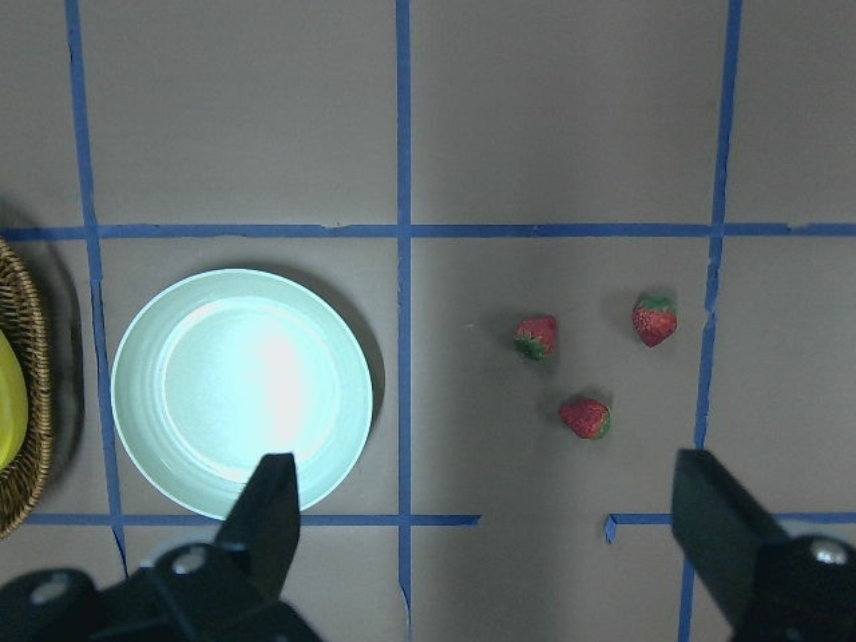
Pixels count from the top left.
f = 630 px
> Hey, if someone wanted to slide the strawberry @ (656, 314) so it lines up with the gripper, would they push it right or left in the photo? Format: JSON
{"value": "left"}
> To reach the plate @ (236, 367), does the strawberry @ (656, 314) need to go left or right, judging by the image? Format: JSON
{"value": "left"}
